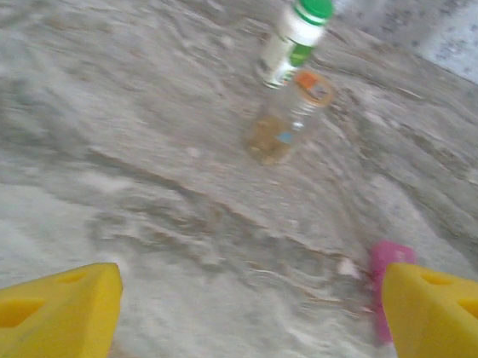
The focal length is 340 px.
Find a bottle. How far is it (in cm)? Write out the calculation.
Pixel: (300, 27)
Edge pixels: (274, 27), (312, 50)
Size in the image = √((312 − 274)² + (50 − 27)²) = 44 px
True size ≈ 4.6 cm
Depth = focal length × true size ÷ size in the image = 340 × 4.6 ÷ 44 = 35.5 cm
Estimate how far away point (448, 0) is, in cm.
51.5
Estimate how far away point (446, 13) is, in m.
0.531
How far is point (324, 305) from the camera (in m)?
0.281
